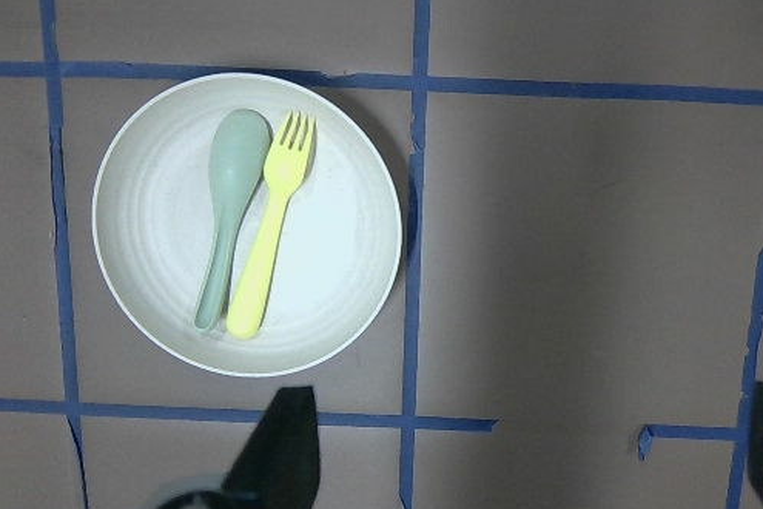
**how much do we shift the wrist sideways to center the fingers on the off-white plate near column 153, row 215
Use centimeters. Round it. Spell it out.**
Left twenty-four centimetres.

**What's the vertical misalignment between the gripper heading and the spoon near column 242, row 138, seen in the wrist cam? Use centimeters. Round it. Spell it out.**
Up three centimetres.

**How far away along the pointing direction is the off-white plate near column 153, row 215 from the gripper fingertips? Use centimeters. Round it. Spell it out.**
Thirty-two centimetres.

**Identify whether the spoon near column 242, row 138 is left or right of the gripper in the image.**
Left.

